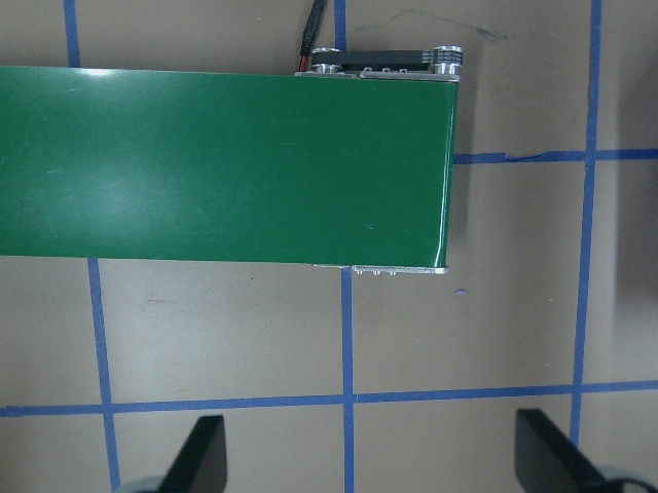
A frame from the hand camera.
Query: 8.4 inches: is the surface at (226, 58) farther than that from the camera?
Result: yes
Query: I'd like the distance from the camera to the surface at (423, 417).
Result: Estimated at 20 inches.
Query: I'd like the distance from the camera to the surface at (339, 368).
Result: The camera is 19 inches from the surface at (339, 368).
